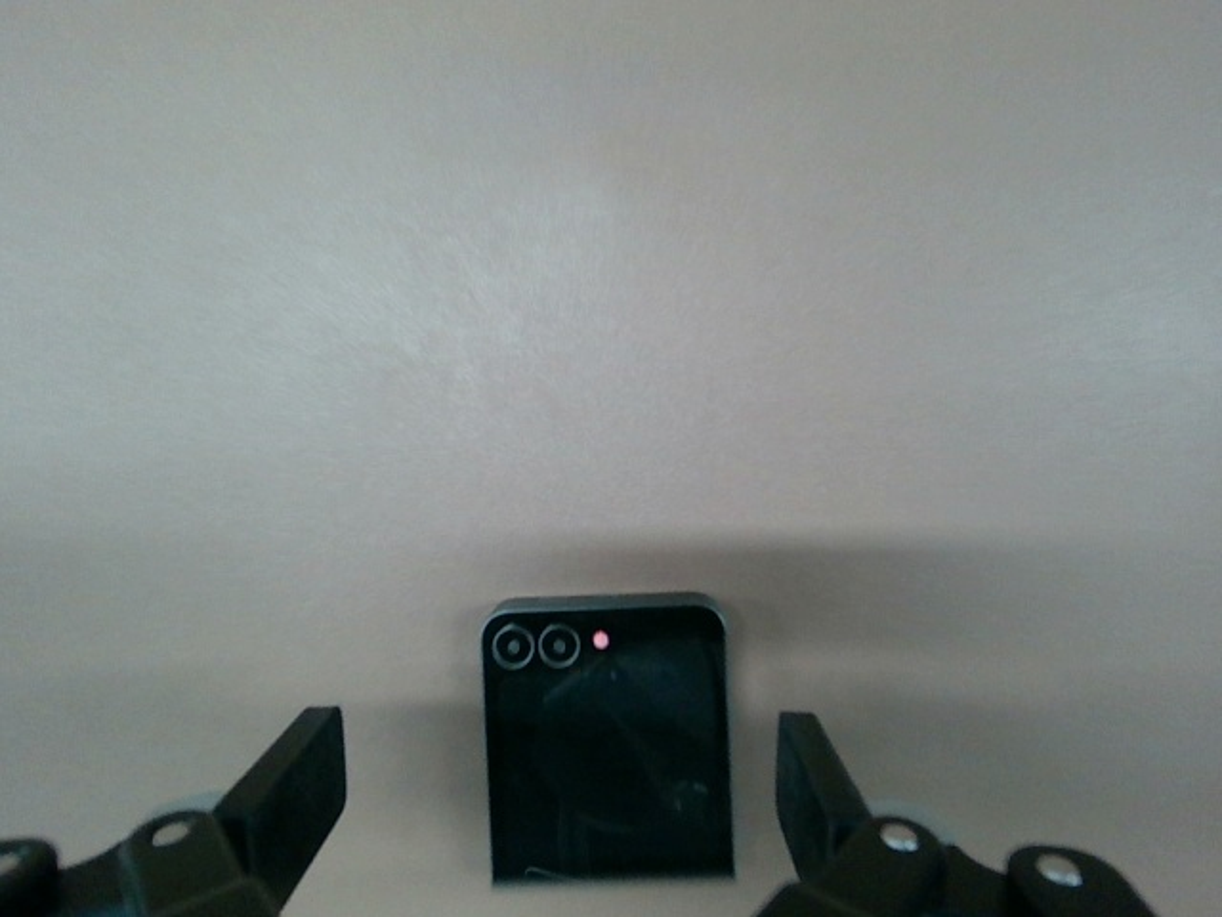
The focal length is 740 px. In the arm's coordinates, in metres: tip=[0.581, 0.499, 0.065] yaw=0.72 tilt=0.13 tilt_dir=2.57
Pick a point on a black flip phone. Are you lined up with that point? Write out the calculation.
Black flip phone: pixel (606, 738)
Where the gripper would land: (583, 669)
Offset right in the picture ≈ 0.006 m
Offset up in the picture ≈ -0.020 m
Picture right, in the arm's axes = (cos(yaw), sin(yaw)) = (cos(0.72), sin(0.72)) = (0.752, 0.659)
Picture up, in the arm's axes = (-sin(yaw), cos(yaw)) = (-0.659, 0.752)
Move = offset right × picture right + offset up × picture up = 0.006 × (0.752, 0.659) + (-0.020) × (-0.659, 0.752) = (0.018, -0.011) m
Goal = tip + move = (0.581, 0.499) + (0.018, -0.011) = (0.599, 0.488) m
Length of the move = √(0.018² + (-0.011)²) = 0.021 m
Lined up (within 0.02 m)? 0.021 ≥ 0.02, so no
